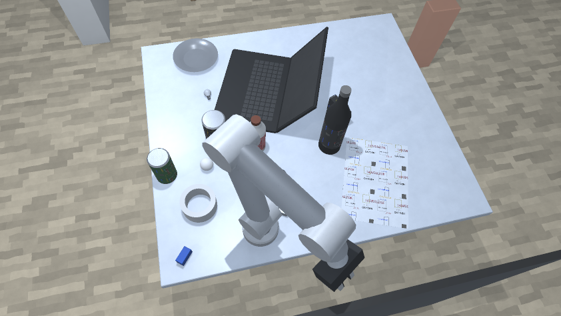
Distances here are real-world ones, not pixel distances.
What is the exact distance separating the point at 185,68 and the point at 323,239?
939 millimetres

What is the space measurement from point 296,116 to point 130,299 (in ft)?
3.88

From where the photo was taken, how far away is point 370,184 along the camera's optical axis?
1.25 meters

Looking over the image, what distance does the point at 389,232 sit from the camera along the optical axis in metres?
1.17

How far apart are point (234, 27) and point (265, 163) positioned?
201.9cm

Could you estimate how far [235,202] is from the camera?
119.9 centimetres

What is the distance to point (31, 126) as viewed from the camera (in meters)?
2.15

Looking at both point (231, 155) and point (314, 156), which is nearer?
point (231, 155)

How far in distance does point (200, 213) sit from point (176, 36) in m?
1.74

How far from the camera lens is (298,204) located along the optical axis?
77.0 cm

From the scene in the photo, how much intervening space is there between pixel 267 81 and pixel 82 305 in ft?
4.26

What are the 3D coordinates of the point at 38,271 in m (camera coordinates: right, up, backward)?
(-1.123, -0.526, -1.786)

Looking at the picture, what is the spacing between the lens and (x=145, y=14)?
2593 mm

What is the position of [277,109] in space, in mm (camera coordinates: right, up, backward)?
(-11, 173, -1357)

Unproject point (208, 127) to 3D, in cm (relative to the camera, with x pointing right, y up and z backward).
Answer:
(-22.5, 9.4, -119.6)

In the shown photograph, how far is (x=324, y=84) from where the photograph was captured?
4.700 ft

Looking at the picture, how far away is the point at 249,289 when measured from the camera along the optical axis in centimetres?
178.6

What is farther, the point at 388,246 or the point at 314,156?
the point at 388,246

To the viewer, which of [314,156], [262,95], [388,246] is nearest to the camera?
[314,156]

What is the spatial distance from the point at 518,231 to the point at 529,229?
63mm

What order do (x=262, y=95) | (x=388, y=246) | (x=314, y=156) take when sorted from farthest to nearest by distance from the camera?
(x=388, y=246) > (x=262, y=95) > (x=314, y=156)

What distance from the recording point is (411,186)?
1.25m
